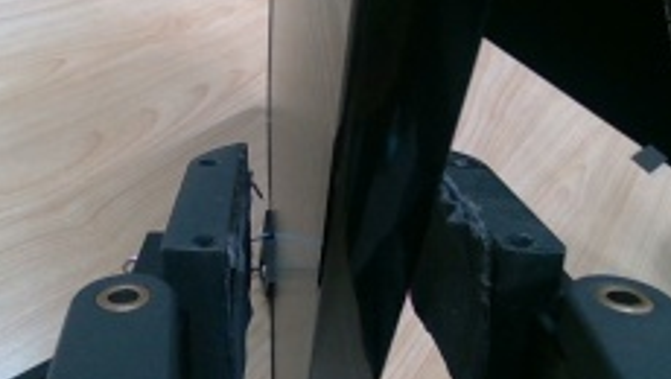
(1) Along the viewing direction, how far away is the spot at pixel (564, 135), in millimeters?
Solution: 571 millimeters, roughly.
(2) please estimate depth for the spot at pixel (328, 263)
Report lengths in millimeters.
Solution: The spot at pixel (328, 263) sits about 76 millimeters away.
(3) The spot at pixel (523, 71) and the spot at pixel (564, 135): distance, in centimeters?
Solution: About 9.3 centimeters, straight-line.
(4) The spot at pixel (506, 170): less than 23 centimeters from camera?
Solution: Nope
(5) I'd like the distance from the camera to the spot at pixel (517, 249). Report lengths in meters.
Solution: 0.082 meters, roughly.
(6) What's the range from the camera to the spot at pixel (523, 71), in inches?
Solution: About 24.9 inches from the camera.
